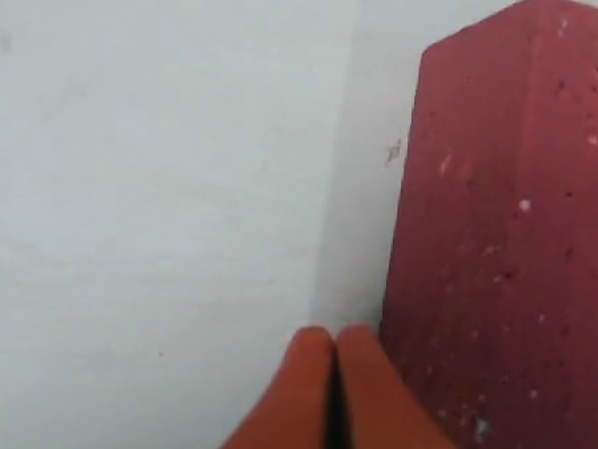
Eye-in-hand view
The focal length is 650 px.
- Say whether the point at [177, 417] is located less than 8 cm from the camera that shot this. Reply YES or NO.
- NO
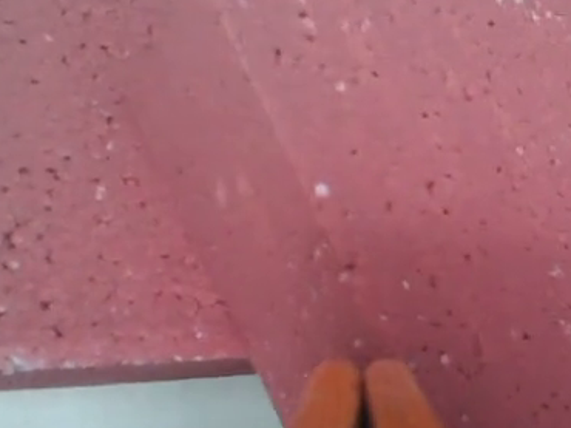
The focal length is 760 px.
- Say whether the point at [519, 201] is located less than 10 cm from the camera that shot this. Reply YES or NO.
- NO
